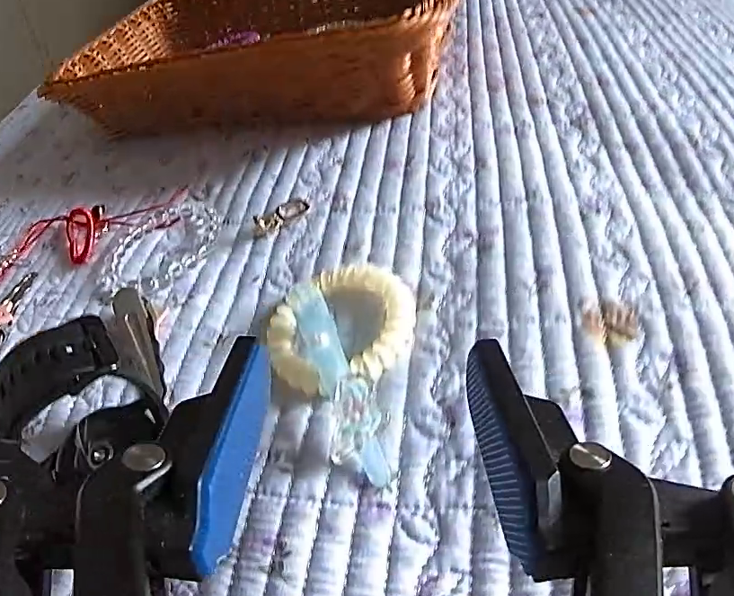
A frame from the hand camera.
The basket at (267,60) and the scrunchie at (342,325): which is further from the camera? basket
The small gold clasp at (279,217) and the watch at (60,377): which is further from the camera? small gold clasp
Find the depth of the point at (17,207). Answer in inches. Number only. 12.8
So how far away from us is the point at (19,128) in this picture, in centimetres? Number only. 44.1
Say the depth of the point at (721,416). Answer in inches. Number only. 5.5
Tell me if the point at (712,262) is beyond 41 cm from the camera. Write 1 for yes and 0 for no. 0
